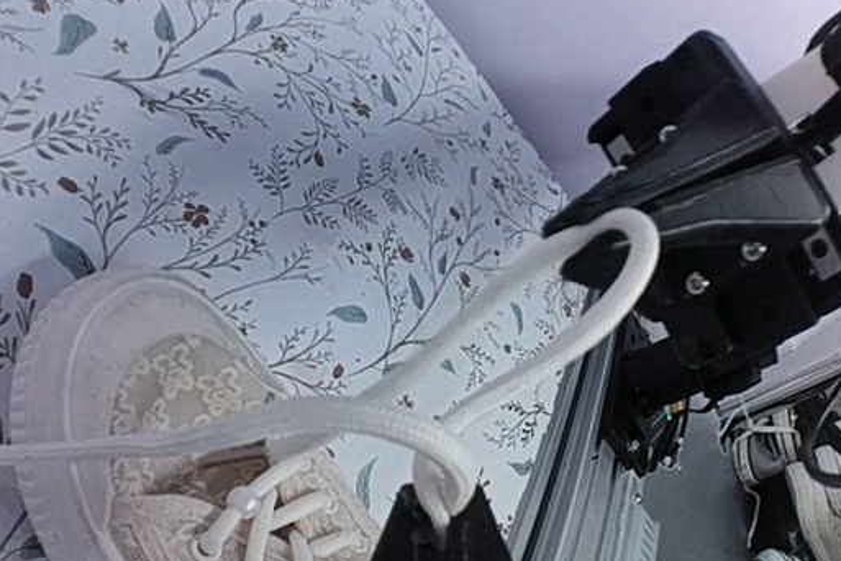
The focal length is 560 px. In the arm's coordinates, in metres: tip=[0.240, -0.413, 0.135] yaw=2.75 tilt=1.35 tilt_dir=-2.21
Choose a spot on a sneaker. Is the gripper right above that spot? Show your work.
Sneaker: at (220, 537)
Spot straight below the gripper: (245, 543)
Error right in the picture ~ -0.007 m
Error up in the picture ~ 0.000 m
Picture right, in the arm's axes = (cos(yaw), sin(yaw)) = (cos(2.75), sin(2.75)) = (-0.924, 0.382)
Picture up, in the arm's axes = (-sin(yaw), cos(yaw)) = (-0.382, -0.924)
Move = error right * picture right + error up * picture up = -0.007 * (-0.924, 0.382) + 0.000 * (-0.382, -0.924) = (0.006, -0.003) m
Target = tip + move = (0.240, -0.413) + (0.006, -0.003) = (0.246, -0.416) m
Distance to move = sqrt(0.006**2 + (-0.003)**2) = 0.007 m
Lined up (within 0.02 m)? 0.007 < 0.02, so yes
